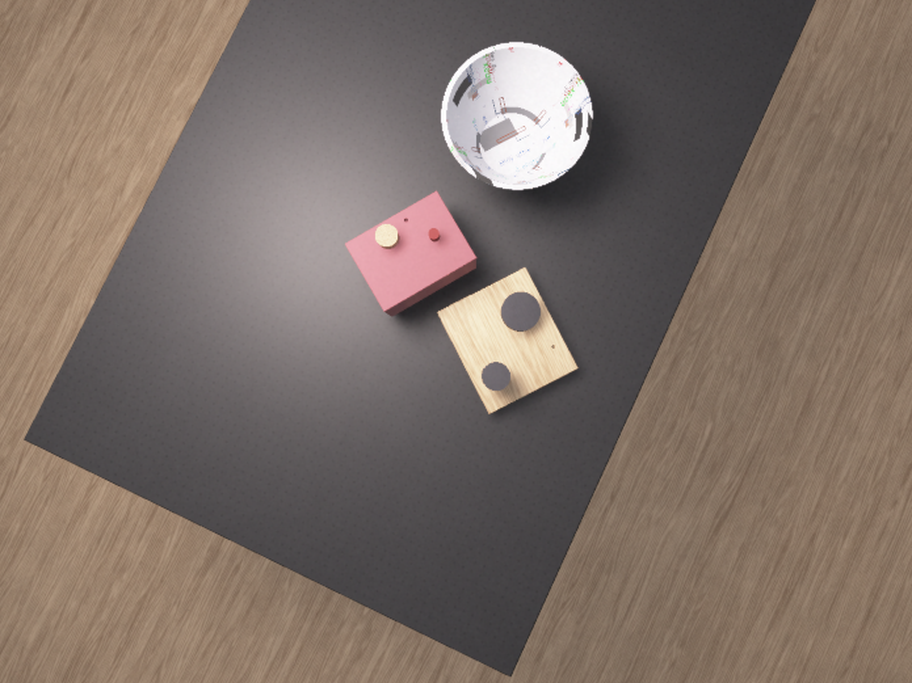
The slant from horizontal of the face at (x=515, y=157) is 0°.
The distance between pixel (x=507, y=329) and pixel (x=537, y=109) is 9 in.
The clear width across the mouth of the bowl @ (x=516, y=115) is 5 in.
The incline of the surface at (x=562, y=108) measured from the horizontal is 62°.
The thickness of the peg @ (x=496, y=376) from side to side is 1 in.
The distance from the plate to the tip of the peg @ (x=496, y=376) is 1 in.
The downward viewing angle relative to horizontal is 87°.
